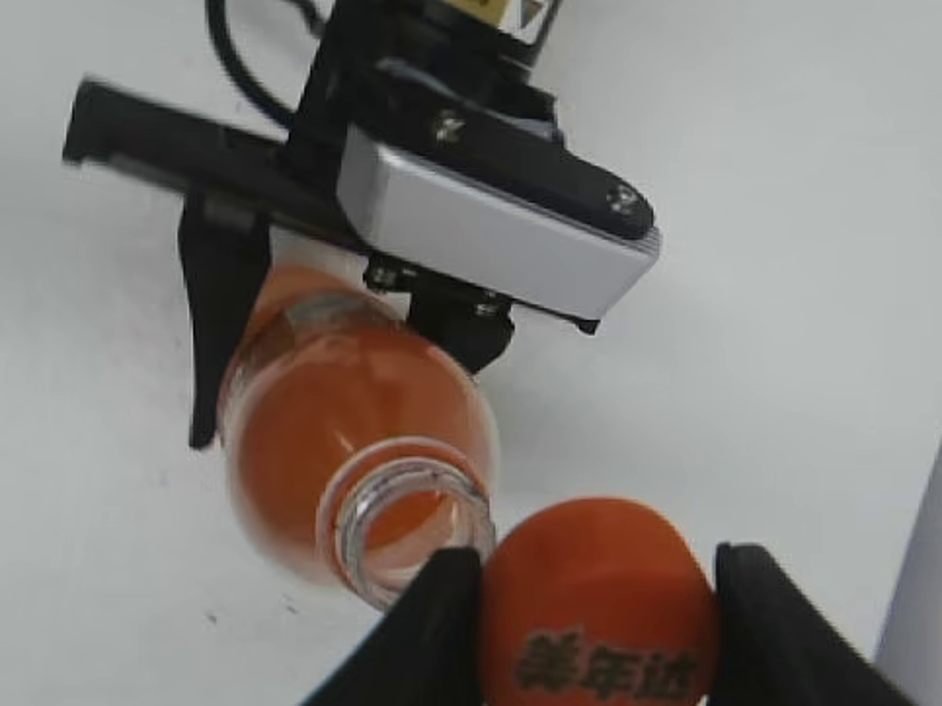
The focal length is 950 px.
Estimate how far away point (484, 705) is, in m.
0.110
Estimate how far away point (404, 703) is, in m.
0.083
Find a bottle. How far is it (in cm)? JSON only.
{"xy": [357, 431], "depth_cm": 19.7}
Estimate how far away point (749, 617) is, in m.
0.098
